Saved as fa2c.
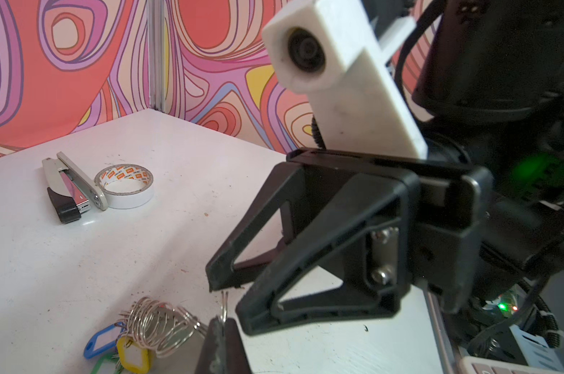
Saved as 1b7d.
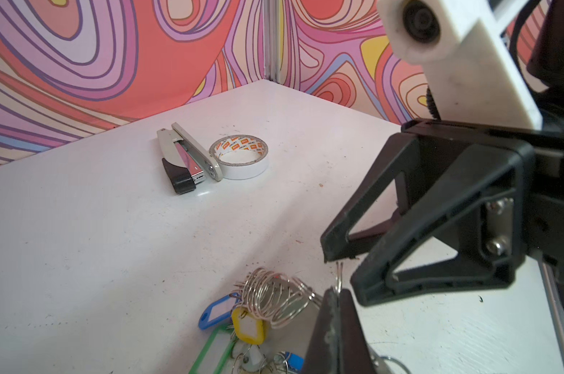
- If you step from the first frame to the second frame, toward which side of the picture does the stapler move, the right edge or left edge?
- Right edge.
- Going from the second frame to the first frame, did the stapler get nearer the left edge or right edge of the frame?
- Left edge.
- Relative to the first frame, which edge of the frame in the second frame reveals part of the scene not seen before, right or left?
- Left.
